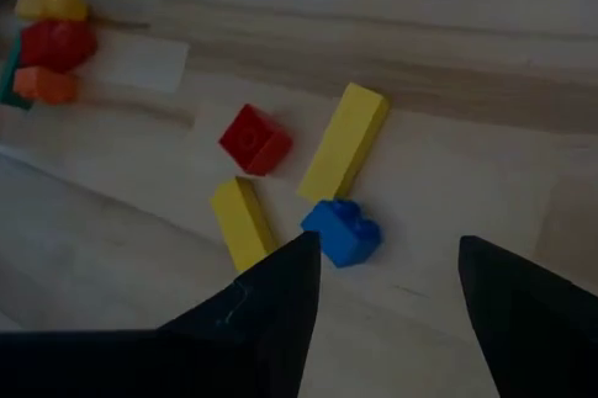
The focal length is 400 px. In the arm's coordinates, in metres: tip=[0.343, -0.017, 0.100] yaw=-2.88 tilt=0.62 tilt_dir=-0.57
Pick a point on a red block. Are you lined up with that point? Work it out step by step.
Red block: at (254, 139)
Spot straight below the gripper: (470, 230)
Error right in the picture: about -0.122 m
Error up in the picture: about 0.053 m
Picture right, in the arm's axes = (cos(yaw), sin(yaw)) = (cos(-2.88), sin(-2.88)) = (-0.966, -0.259)
Picture up, in the arm's axes = (-sin(yaw), cos(yaw)) = (0.259, -0.966)
Move = error right * picture right + error up * picture up = -0.122 * (-0.966, -0.259) + 0.053 * (0.259, -0.966) = (0.132, -0.020) m
Goal = tip + move = (0.343, -0.017) + (0.132, -0.020) = (0.475, -0.037) m
Distance to move = sqrt(0.132^2 + (-0.020)^2) = 0.134 m
Lined up (within 0.02 m)? 0.134 >= 0.02, so no
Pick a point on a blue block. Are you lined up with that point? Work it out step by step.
Blue block: at (343, 231)
Spot straight below the gripper: (470, 230)
Error right in the picture: about -0.057 m
Error up in the picture: about 0.000 m
Picture right, in the arm's axes = (cos(yaw), sin(yaw)) = (cos(-2.88), sin(-2.88)) = (-0.966, -0.259)
Picture up, in the arm's axes = (-sin(yaw), cos(yaw)) = (0.259, -0.966)
Move = error right * picture right + error up * picture up = -0.057 * (-0.966, -0.259) + 0.000 * (0.259, -0.966) = (0.055, 0.015) m
Goal = tip + move = (0.343, -0.017) + (0.055, 0.015) = (0.398, -0.002) m
Distance to move = sqrt(0.055^2 + 0.015^2) = 0.057 m
Lined up (within 0.02 m)? 0.057 >= 0.02, so no
